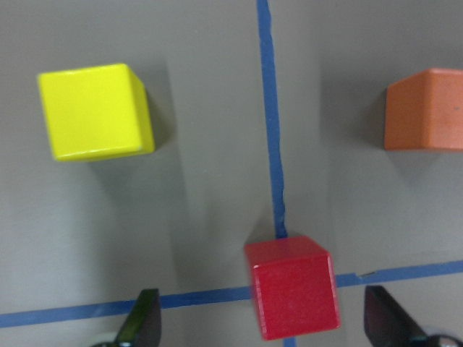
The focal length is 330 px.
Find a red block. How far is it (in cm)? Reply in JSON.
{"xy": [291, 269], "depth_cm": 20.0}
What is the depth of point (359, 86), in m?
0.26
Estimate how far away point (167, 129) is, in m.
0.25
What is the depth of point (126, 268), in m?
0.25
